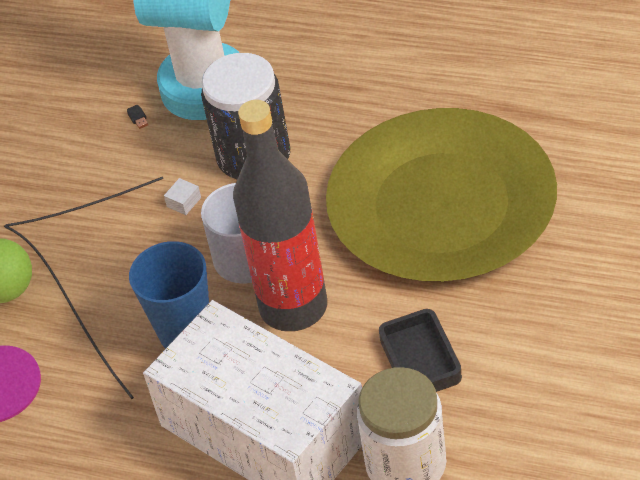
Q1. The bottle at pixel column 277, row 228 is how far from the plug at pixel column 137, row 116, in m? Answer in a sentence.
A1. In the real scene, the plug at pixel column 137, row 116 and the bottle at pixel column 277, row 228 are separated by 0.42 m, point to point.

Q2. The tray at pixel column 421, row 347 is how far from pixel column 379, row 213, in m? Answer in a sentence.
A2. In the real scene, pixel column 379, row 213 and the tray at pixel column 421, row 347 are separated by 0.19 m, point to point.

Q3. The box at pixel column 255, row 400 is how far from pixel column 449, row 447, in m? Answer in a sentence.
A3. In the real scene, pixel column 449, row 447 and the box at pixel column 255, row 400 are separated by 0.21 m, point to point.

